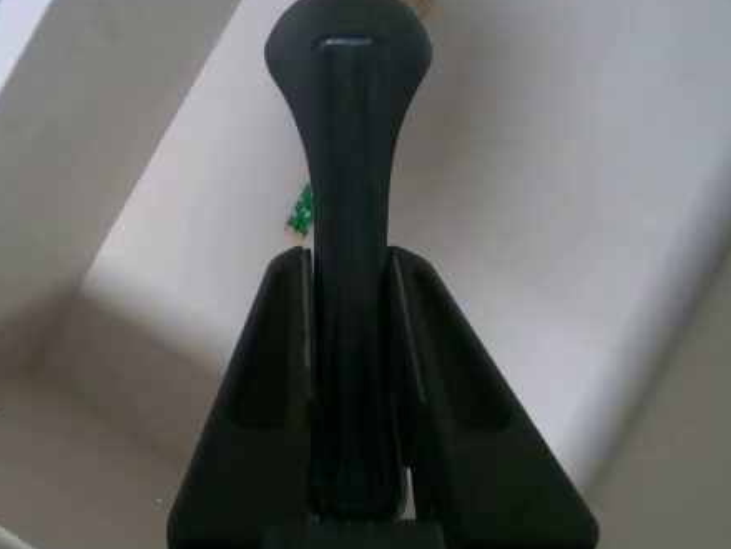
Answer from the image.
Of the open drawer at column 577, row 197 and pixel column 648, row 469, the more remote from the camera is the open drawer at column 577, row 197.
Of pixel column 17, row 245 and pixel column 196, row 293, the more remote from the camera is pixel column 196, row 293.
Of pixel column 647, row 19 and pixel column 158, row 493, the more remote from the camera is pixel column 647, row 19.
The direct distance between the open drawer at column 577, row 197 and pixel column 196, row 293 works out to 0.243 meters.
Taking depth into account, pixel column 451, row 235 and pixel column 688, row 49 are 0.181 meters apart.
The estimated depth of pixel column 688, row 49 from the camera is 0.351 meters.
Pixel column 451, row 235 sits 0.345 meters from the camera.
